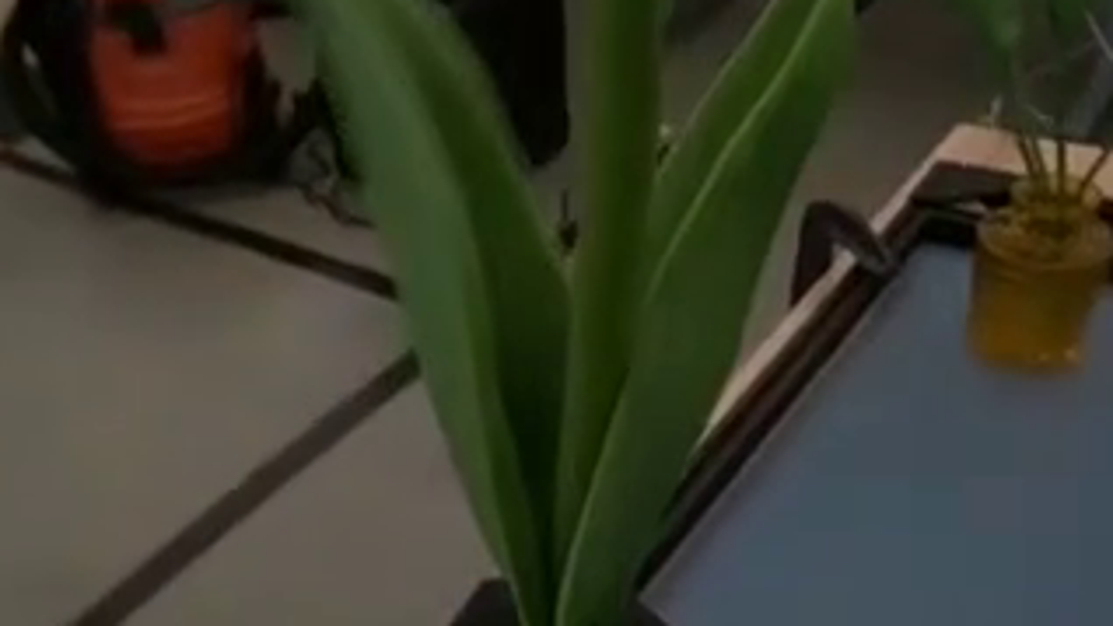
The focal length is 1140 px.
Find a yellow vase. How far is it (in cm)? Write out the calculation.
Location: (1041, 239)
Edge pixels: (1032, 367), (1051, 190)
Apparent size = sqrt((1051 - 1032)^2 + (367 - 190)^2) = 178 px
True size ≈ 10.0 cm
Depth = focal length * true size / apparent size = 1140 * 10.0 / 178 = 64.0 cm
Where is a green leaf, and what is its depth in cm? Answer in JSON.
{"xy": [715, 260], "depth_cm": 9.5}
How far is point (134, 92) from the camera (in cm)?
270.3
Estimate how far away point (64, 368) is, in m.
2.305
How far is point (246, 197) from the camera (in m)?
2.821
